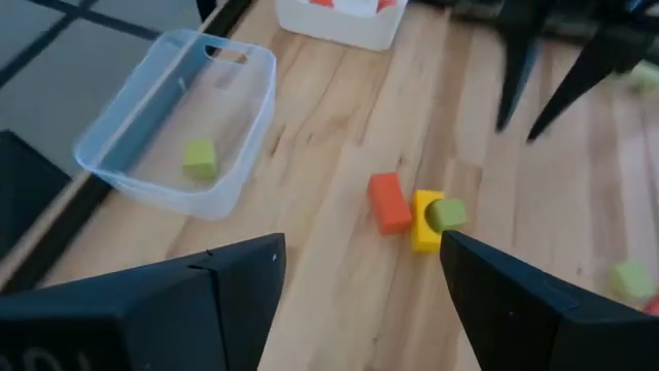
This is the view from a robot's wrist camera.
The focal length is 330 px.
Is it true that the green block seen at <632, 287> is anywhere but the right half of the image?
no
Does nudging the green block seen at <632, 287> toward the right edge of the picture mean closing in on the yellow block seen at <426, 238> sideways?
no
